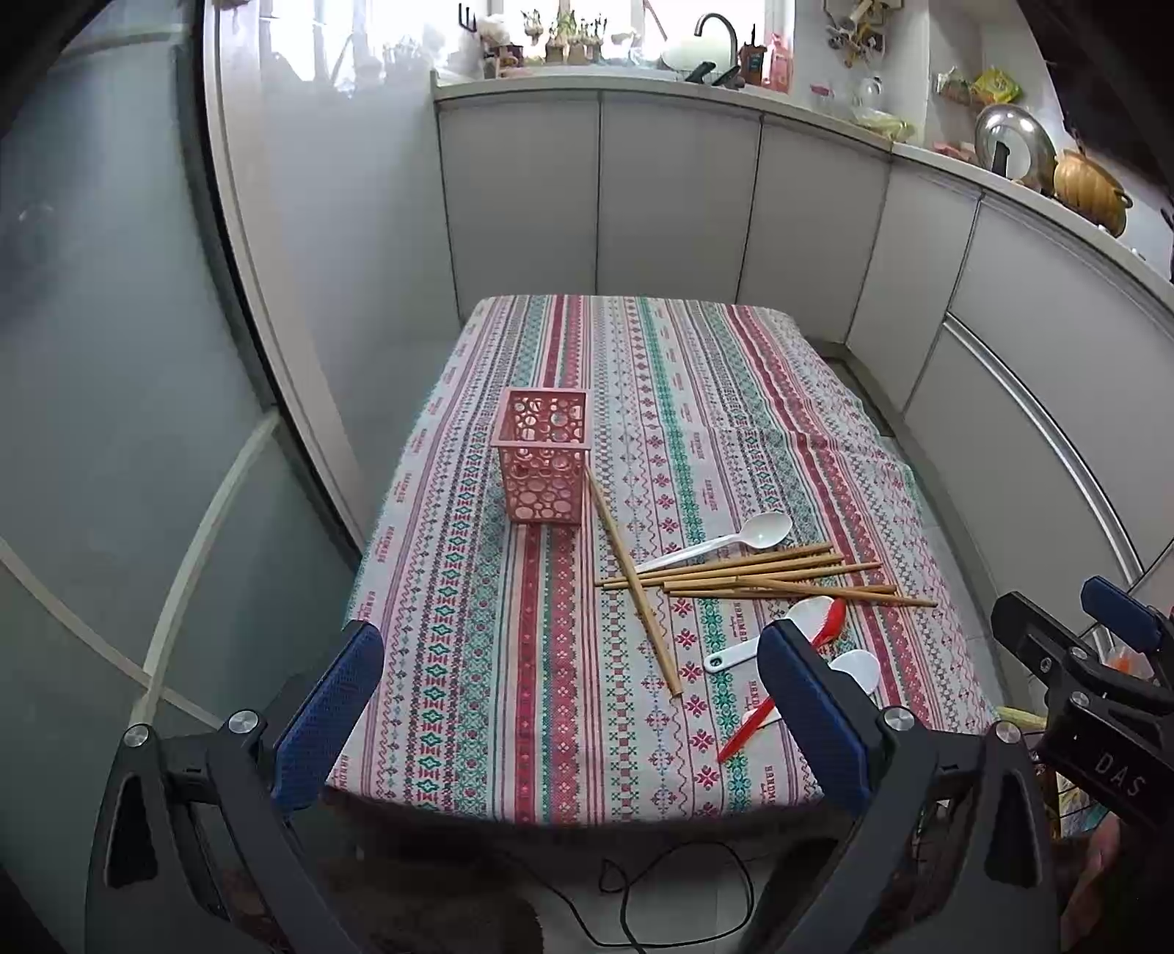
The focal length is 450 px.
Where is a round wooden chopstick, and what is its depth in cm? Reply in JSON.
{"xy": [772, 584], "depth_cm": 36.1}
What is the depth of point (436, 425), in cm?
50.9
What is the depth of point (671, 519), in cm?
42.3
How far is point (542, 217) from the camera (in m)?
1.013
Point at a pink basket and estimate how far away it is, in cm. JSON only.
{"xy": [556, 445], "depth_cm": 34.2}
